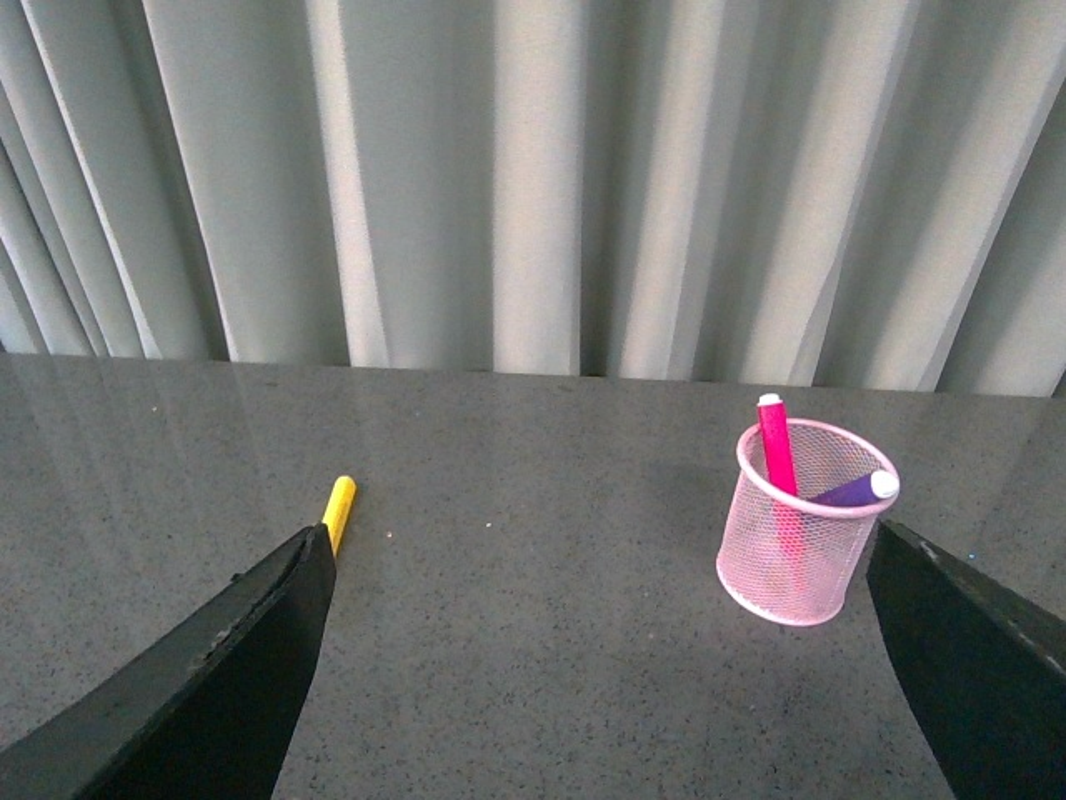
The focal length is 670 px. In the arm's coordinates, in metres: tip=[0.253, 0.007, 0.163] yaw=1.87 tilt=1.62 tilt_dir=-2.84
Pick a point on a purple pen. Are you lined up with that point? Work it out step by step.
Purple pen: pixel (875, 487)
Where the gripper would land if it went straight down: below the image
Error right in the image ~ 0.189 m
Error up in the image ~ 0.229 m
Image right, in the arm's axes = (cos(yaw), sin(yaw)) = (cos(1.87), sin(1.87)) = (-0.295, 0.956)
Image up, in the arm's axes = (-sin(yaw), cos(yaw)) = (-0.956, -0.295)
Move = error right * image right + error up * image up = 0.189 * (-0.295, 0.956) + 0.229 * (-0.956, -0.295) = (-0.275, 0.113) m
Goal = tip + move = (0.253, 0.007) + (-0.275, 0.113) = (-0.022, 0.120) m
Length of the move = sqrt((-0.275)**2 + 0.113**2) = 0.297 m
Lined up (within 0.02 m)? 0.297 >= 0.02, so no
